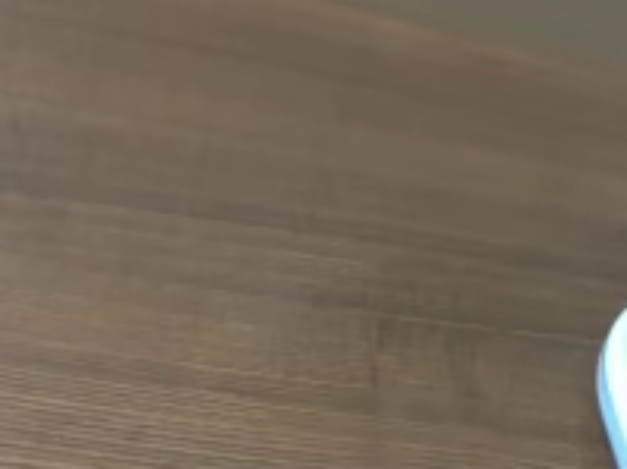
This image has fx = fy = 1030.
point 540,454 observed depth: 35.0 cm
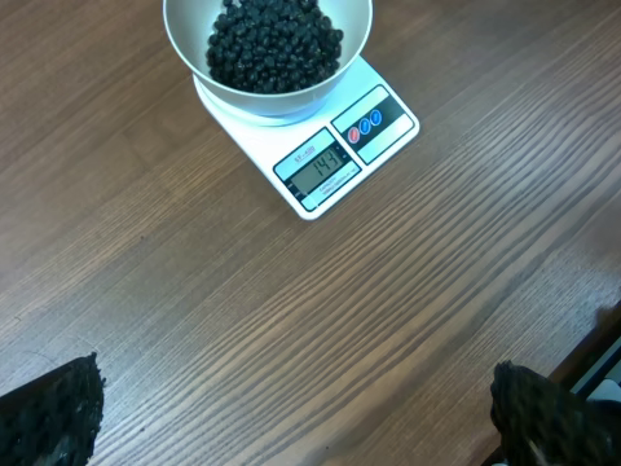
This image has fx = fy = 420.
point 546,180 observed depth: 42.7 cm
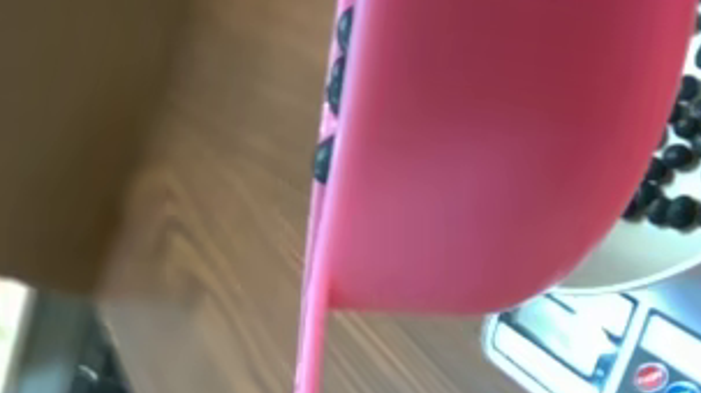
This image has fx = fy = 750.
point 47,347 observed depth: 232.6 cm
